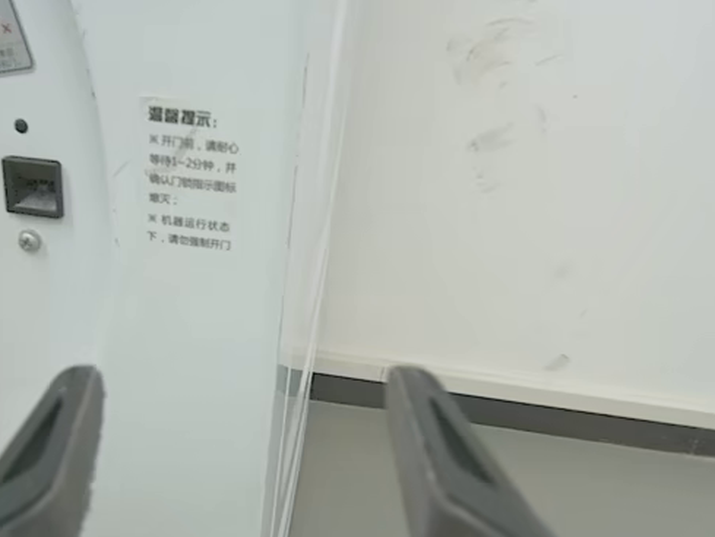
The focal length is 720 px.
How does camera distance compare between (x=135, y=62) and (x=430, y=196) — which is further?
(x=430, y=196)

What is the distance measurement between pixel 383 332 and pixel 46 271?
701 mm

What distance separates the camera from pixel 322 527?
0.772 m

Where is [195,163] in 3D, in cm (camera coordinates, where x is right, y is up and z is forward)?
(-5.4, 3.5, 23.6)

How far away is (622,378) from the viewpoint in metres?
0.950

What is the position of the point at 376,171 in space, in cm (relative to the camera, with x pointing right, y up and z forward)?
(1.8, 11.2, 87.7)

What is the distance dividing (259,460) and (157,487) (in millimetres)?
50

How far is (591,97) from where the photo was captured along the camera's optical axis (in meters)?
0.834

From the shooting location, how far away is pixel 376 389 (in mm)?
970

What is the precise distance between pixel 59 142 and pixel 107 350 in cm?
8.0

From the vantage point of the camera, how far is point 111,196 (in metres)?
0.241

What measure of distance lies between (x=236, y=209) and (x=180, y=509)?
0.465ft

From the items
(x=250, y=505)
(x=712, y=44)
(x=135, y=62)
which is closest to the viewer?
(x=135, y=62)

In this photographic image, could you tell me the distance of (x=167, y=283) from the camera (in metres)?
0.253

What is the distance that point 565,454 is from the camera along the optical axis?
95.5 centimetres

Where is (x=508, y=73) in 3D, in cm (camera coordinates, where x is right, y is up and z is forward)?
(15.5, 20.5, 83.1)

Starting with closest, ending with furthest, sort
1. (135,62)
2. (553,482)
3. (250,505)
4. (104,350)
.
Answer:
(135,62) → (104,350) → (250,505) → (553,482)

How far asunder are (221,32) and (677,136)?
2.395 ft

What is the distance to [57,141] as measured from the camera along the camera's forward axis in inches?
9.99

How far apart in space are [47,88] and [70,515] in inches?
8.01

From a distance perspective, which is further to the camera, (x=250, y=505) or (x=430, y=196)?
(x=430, y=196)

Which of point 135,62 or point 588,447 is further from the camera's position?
point 588,447

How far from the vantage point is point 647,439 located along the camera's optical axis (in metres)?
0.974
